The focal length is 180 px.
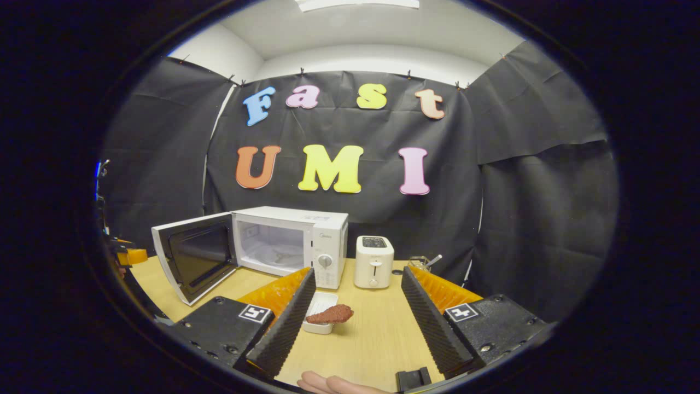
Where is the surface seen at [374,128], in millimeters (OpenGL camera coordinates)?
(137, 516, -1014)

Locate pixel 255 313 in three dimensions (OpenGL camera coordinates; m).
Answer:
(-0.049, -0.064, -0.061)

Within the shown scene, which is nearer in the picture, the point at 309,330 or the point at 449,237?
the point at 309,330

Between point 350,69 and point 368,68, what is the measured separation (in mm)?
142

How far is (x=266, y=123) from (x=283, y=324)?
4.261 ft

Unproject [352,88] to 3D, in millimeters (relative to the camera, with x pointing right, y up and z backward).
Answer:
(0, 904, -1019)

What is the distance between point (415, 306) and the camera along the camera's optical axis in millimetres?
97

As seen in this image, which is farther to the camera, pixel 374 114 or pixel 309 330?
pixel 374 114

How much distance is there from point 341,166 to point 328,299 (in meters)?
0.815

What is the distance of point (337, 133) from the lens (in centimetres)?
102.3

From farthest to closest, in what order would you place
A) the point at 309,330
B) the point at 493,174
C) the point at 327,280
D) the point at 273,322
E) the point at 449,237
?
the point at 449,237, the point at 493,174, the point at 327,280, the point at 309,330, the point at 273,322

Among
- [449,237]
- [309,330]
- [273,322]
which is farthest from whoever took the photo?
[449,237]

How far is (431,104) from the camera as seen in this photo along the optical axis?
97.0 cm

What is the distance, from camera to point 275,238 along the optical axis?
782mm

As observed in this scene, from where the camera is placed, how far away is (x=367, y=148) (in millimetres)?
1014

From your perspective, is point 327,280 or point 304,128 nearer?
point 327,280

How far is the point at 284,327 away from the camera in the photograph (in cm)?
6.3

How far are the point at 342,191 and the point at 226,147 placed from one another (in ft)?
3.077

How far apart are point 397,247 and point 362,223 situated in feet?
0.870

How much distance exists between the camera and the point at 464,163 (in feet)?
3.065

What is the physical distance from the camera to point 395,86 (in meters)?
1.006

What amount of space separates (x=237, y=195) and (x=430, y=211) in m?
1.230

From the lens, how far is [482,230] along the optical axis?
33.85 inches
